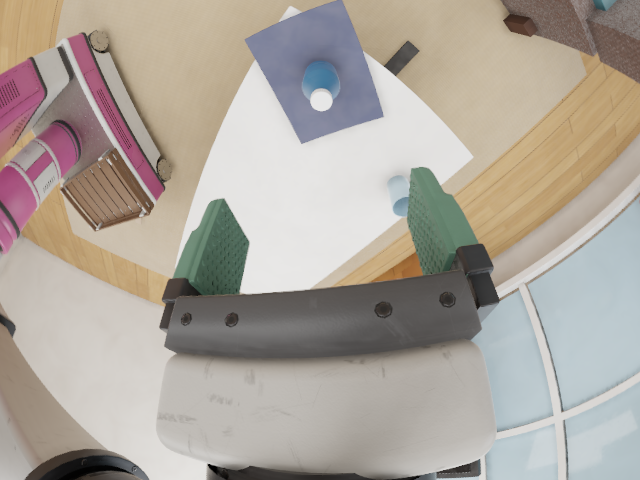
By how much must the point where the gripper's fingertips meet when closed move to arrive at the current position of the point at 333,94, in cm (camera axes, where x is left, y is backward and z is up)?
(-2.0, -18.7, 19.4)

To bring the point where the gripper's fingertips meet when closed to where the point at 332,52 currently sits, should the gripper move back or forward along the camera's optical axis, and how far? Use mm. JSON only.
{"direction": "forward", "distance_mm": 231}

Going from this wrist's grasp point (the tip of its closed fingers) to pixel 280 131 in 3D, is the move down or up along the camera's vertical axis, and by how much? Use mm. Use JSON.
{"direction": "up", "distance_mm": 222}

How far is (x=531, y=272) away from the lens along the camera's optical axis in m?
1.195

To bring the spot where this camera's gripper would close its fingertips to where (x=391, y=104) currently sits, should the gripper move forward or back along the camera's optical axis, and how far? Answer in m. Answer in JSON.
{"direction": "forward", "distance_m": 0.322}

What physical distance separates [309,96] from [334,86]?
0.130ft

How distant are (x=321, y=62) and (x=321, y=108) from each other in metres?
0.153

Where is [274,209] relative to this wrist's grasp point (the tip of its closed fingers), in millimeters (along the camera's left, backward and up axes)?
(128, -555, 69)

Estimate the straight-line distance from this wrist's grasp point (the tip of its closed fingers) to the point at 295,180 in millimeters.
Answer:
502

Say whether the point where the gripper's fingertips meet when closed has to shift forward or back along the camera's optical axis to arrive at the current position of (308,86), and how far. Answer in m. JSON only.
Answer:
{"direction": "forward", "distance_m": 0.179}

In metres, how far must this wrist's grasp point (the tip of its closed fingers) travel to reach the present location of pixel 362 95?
0.410

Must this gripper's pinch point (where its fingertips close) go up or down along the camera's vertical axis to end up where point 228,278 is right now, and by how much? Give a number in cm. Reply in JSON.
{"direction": "down", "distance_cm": 3.6}

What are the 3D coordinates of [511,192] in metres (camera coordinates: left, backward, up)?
(-1.160, -1.170, 0.288)

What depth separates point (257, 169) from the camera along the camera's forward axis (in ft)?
1.908

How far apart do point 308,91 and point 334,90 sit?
0.124 ft

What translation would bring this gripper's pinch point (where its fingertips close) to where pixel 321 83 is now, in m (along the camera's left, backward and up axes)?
(-0.002, -0.165, 0.200)

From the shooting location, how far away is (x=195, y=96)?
0.803m

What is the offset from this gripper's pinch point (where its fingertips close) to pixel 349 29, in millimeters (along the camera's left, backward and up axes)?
(-52, -195, 356)

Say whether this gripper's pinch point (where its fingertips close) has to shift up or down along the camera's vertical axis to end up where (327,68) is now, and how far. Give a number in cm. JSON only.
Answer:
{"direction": "up", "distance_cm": 24.7}

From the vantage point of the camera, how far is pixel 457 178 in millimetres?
1120
